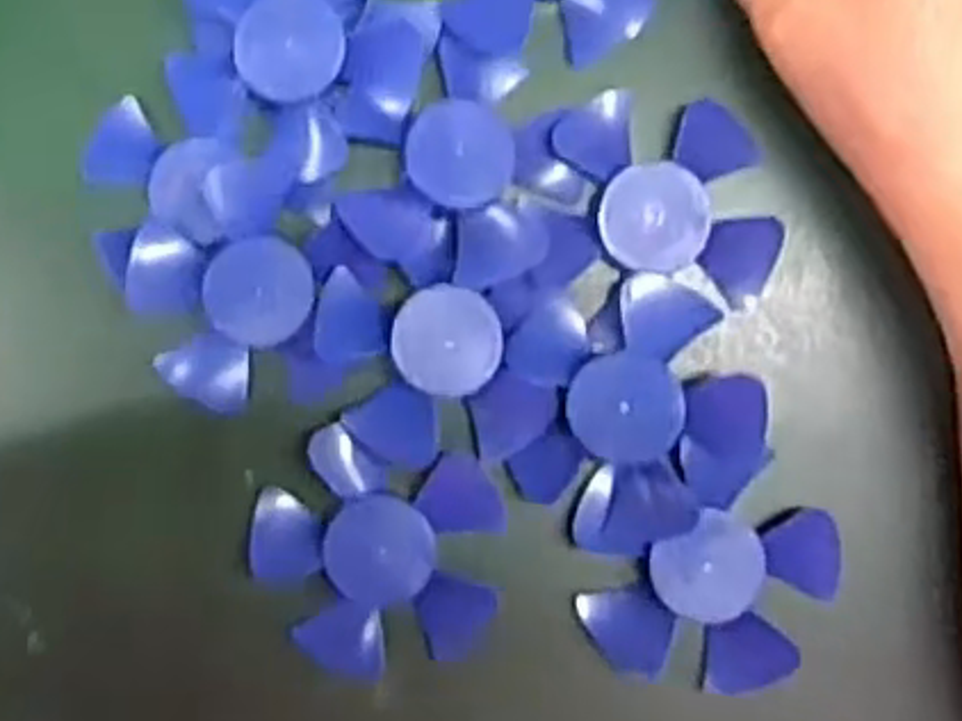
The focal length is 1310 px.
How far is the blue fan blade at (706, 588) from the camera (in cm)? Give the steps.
Edges: (573, 600), (830, 600)
Physical size ≈ 7.2 cm
Size in the image = 830 − 573 = 257 px
Distance from the camera = focal length × physical size / size in the image = 1310 × 7.2 / 257 = 36.7 cm
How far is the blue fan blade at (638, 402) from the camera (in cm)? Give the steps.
Edges: (525, 500), (748, 379)
Physical size ≈ 7.1 cm
Size in the image = √((748 − 525)² + (500 − 379)²) = 254 px
Distance from the camera = focal length × physical size / size in the image = 1310 × 7.1 / 254 = 36.6 cm
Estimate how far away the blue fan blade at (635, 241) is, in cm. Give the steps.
Edges: (617, 92), (617, 347)
Physical size ≈ 7.2 cm
Size in the image = 347 − 92 = 255 px
Distance from the camera = focal length × physical size / size in the image = 1310 × 7.2 / 255 = 37.0 cm
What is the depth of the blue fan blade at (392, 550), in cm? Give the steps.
Edges: (248, 527), (504, 527)
Physical size ≈ 7.3 cm
Size in the image = 504 − 248 = 256 px
Distance from the camera = focal length × physical size / size in the image = 1310 × 7.3 / 256 = 37.4 cm
